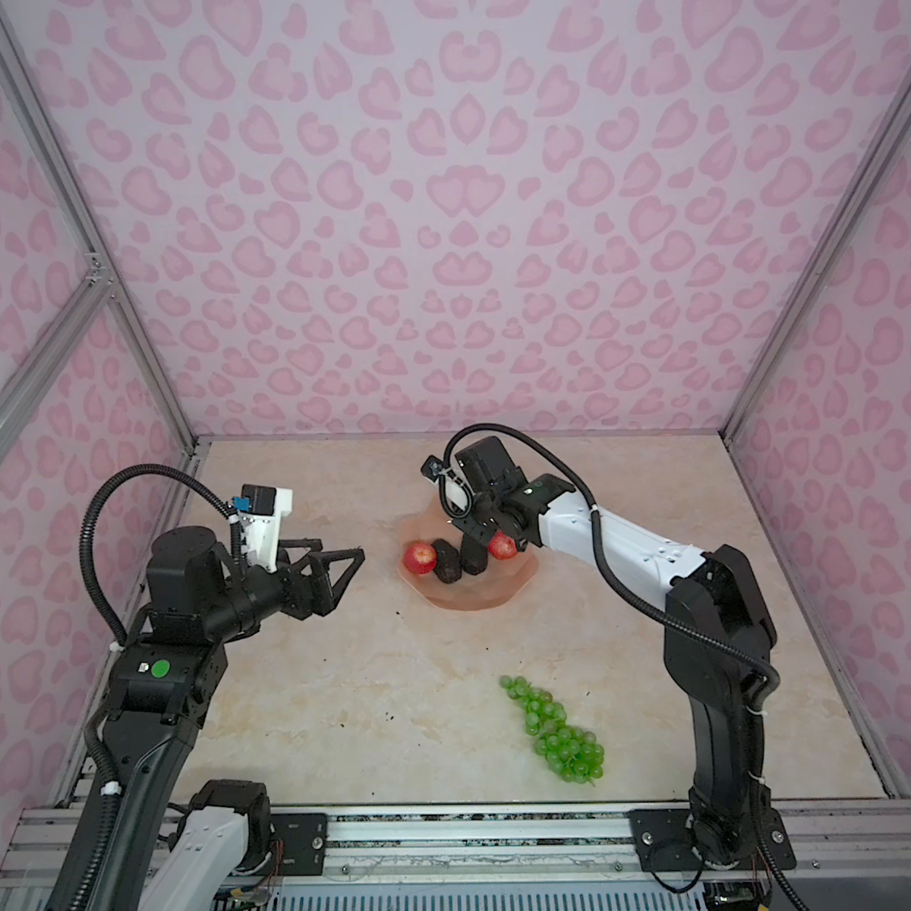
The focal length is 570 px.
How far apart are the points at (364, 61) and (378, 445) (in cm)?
67.4
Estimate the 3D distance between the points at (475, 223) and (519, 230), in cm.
7.4
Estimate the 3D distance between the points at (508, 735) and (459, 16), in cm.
98.3
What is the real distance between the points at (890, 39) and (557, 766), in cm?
105.7
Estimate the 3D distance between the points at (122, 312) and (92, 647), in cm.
58.0
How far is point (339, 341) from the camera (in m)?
1.088
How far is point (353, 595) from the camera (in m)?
0.997
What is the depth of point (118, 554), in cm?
102.5
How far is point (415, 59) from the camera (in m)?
0.765
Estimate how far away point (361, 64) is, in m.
0.771
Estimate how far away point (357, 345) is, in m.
1.104
